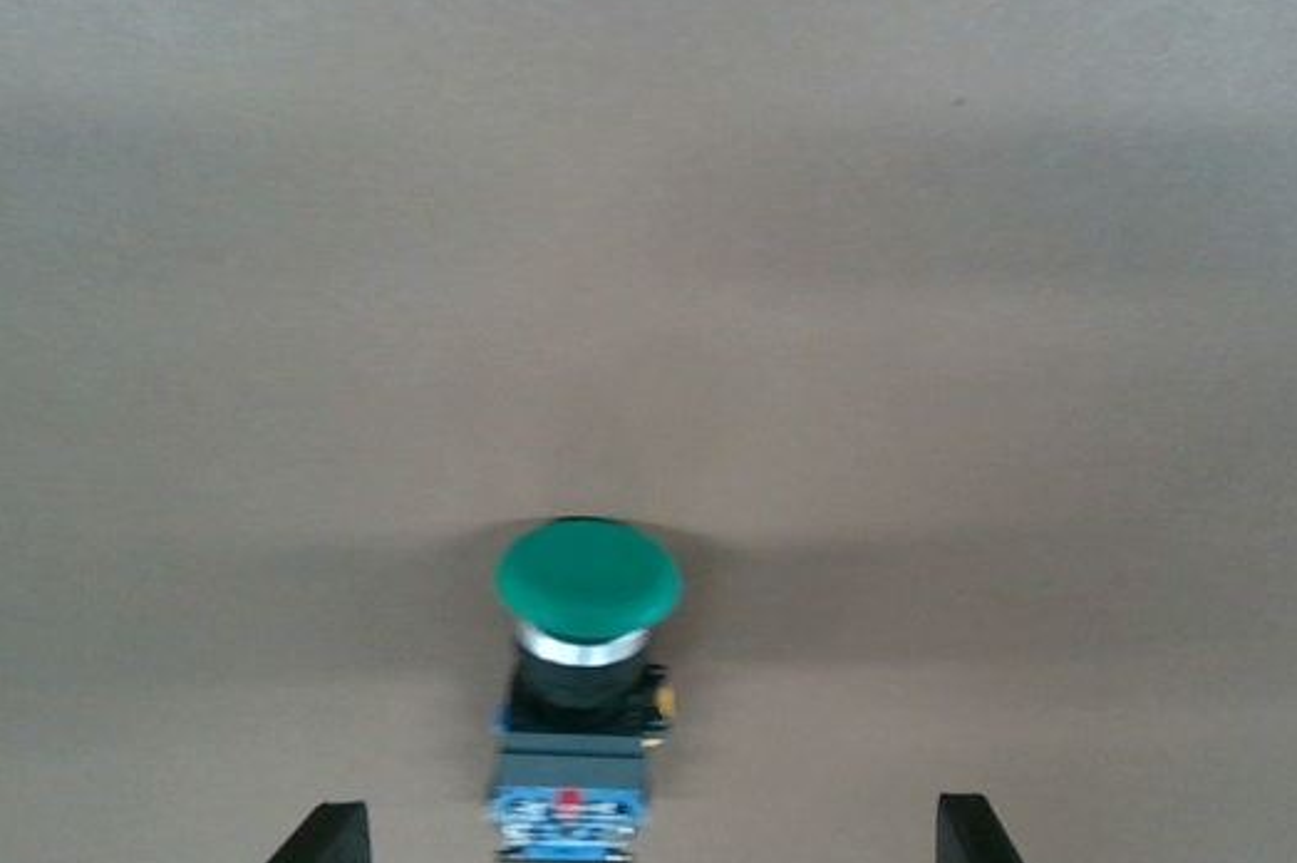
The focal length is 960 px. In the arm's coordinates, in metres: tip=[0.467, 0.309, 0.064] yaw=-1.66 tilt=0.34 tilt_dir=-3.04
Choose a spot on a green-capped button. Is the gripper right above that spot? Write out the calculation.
Green-capped button: at (588, 581)
Spot straight below the gripper: (656, 652)
Error right in the image ≈ -0.014 m
Error up in the image ≈ 0.017 m
Image right, in the arm's axes = (cos(yaw), sin(yaw)) = (cos(-1.66), sin(-1.66)) = (-0.089, -0.996)
Image up, in the arm's axes = (-sin(yaw), cos(yaw)) = (0.996, -0.089)
Move = error right × image right + error up × image up = -0.014 × (-0.089, -0.996) + 0.017 × (0.996, -0.089) = (0.018, 0.012) m
Target = tip + move = (0.467, 0.309) + (0.018, 0.012) = (0.485, 0.321) m
Length of the move = √(0.018² + 0.012²) = 0.022 m
Lined up (within 0.02 m)? 0.022 ≥ 0.02, so no
